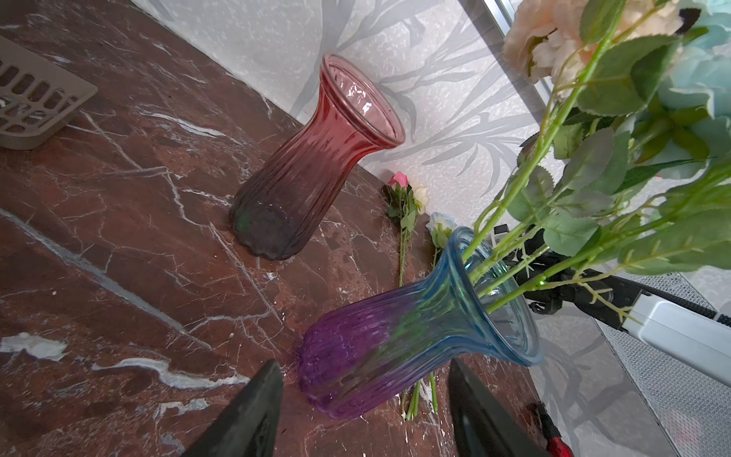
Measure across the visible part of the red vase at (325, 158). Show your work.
Actual size ≈ 22.5 cm
Endpoints: (263, 256), (373, 84)
Apparent size = √((373 − 263)² + (256 − 84)²) = 204 px
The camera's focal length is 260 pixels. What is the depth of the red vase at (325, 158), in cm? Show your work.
Depth = focal length × actual size ÷ apparent size = 260 × 22.5 ÷ 204 = 28.7 cm
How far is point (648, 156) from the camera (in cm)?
18.9
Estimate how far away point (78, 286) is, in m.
0.206
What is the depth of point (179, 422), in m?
0.204
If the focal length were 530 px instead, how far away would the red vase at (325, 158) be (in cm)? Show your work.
Depth = focal length × actual size ÷ apparent size = 530 × 22.5 ÷ 204 = 58.5 cm
